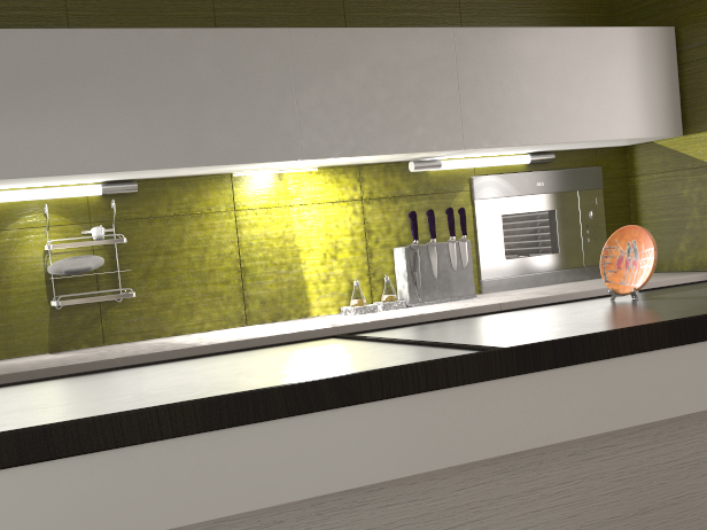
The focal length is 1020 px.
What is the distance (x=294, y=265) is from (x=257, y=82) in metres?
0.73

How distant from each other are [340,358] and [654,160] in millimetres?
2725

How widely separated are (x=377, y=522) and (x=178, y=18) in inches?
84.1

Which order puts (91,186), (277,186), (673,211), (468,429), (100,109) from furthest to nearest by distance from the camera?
1. (673,211)
2. (277,186)
3. (91,186)
4. (100,109)
5. (468,429)

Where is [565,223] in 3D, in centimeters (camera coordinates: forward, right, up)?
(430, 87, 17)

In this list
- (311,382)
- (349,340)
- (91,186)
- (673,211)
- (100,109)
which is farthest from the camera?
(673,211)

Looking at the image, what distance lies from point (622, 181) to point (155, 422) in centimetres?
331

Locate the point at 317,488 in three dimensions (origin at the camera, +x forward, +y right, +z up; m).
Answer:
(1.70, -0.06, -0.38)

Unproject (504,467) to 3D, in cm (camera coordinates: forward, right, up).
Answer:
(214, 31, -42)

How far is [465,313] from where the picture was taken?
3.50 meters

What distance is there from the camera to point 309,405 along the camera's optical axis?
1689 millimetres

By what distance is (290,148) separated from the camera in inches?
131

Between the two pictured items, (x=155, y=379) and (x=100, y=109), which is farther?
(x=100, y=109)

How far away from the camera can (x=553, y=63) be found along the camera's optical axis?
12.7 ft

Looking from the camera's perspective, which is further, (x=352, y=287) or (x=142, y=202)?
(x=352, y=287)

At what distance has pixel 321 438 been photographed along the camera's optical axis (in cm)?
170

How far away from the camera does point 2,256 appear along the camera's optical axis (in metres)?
3.20

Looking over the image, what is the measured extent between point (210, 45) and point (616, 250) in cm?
140

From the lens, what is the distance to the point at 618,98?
4017mm

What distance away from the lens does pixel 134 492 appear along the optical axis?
154cm

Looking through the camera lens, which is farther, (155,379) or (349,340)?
(349,340)

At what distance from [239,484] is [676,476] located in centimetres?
119

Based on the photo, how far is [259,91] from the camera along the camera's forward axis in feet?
10.8
